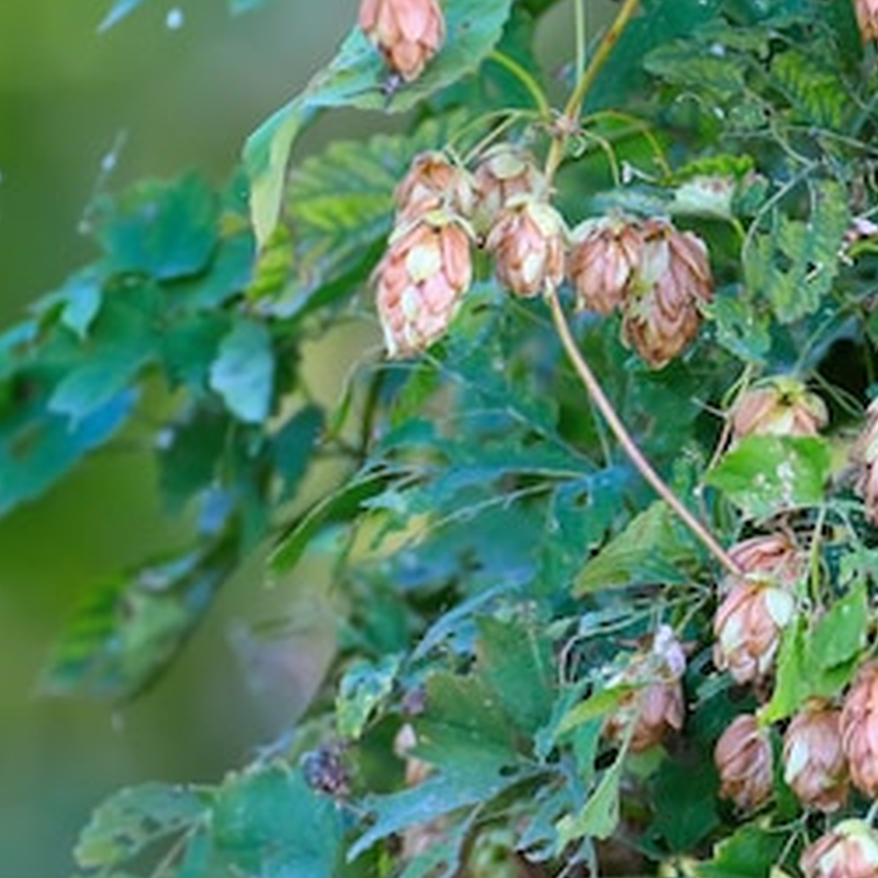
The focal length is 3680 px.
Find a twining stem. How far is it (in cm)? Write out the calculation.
Location: (631, 442)
Endpoints: (550, 292), (729, 571)
Size in the image = √((729 - 550)² + (571 - 292)²) = 331 px
Physical size ≈ 6.8 cm
Distance = focal length × physical size / size in the image = 3680 × 6.8 / 331 = 75.6 cm
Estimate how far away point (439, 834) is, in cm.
85.8
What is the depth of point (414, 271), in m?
0.73
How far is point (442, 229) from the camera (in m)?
0.74
